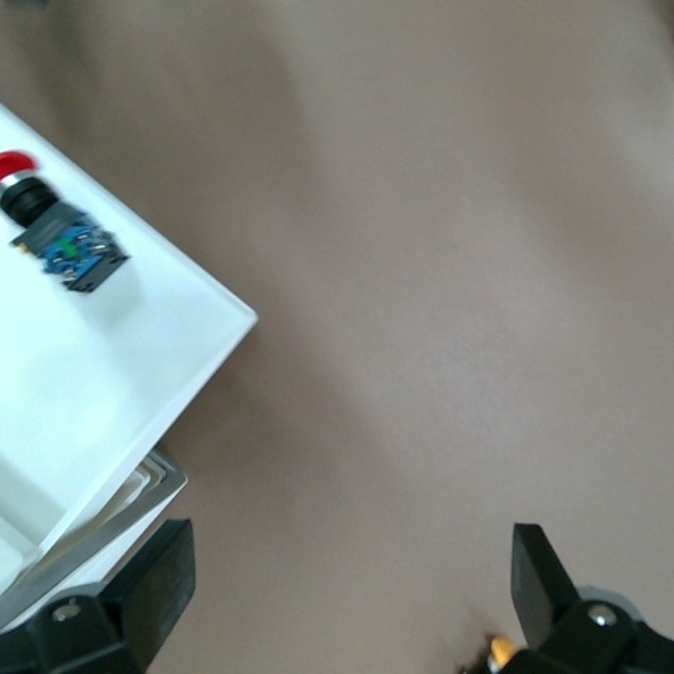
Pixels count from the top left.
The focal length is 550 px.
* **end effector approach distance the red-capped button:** 0.145m
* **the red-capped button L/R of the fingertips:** Left
